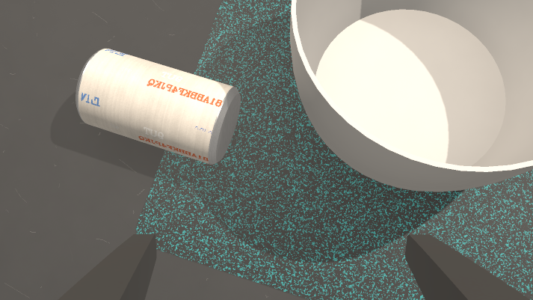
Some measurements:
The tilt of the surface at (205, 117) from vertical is 76 deg.
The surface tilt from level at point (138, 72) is 19 deg.
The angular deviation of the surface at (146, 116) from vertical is 53 deg.
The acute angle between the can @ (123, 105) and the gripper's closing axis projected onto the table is 19 deg.
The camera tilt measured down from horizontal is 72 deg.
